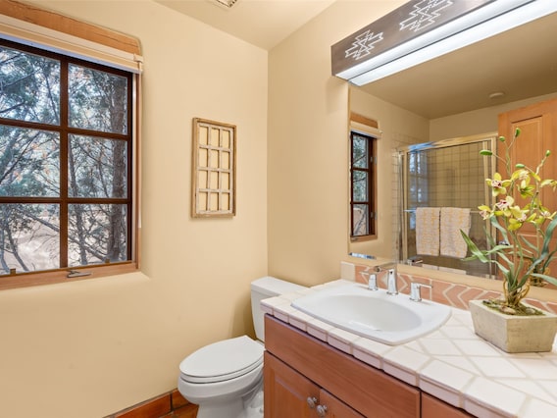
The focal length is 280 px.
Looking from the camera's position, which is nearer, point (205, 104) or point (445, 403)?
point (445, 403)

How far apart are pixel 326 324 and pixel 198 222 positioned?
3.80ft

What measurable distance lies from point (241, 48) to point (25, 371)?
221cm

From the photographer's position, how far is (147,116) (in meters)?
1.65

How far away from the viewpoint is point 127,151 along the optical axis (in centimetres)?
169

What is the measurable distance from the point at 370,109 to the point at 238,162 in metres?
0.96

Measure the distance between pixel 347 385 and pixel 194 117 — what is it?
1655 millimetres

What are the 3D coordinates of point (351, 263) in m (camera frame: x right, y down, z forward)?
(0.41, 0.30, 1.52)

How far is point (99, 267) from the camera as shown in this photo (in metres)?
1.55

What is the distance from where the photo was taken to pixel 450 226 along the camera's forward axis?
1127 millimetres

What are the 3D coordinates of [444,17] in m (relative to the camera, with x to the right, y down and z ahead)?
(0.65, -0.74, 1.05)

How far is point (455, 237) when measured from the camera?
3.64ft

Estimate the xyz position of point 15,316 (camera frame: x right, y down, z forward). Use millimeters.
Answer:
(-1202, 491, 1329)

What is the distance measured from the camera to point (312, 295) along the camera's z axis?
1.22 metres

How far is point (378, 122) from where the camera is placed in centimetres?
140

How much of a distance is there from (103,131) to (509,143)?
193 cm

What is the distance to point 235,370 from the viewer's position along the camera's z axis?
1.36m

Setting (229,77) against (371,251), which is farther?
(229,77)

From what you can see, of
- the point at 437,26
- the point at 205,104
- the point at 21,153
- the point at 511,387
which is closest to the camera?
the point at 511,387

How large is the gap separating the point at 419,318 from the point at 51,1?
2172 mm

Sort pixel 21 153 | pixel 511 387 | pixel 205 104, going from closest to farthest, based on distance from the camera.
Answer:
pixel 511 387
pixel 21 153
pixel 205 104

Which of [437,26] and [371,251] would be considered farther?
[371,251]

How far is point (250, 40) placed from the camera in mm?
1995
